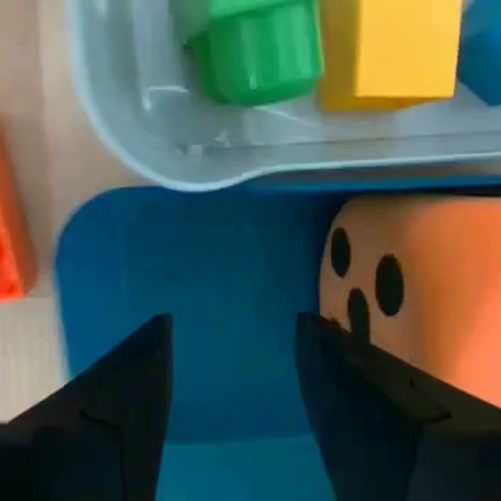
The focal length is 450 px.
**In the camera image, if the gripper moves a little to the left, is it moving away from or toward the yellow brick at (388, 50)?**
away from

**Is the gripper's right side, from the camera's view, the side facing the yellow brick at (388, 50)?**
yes

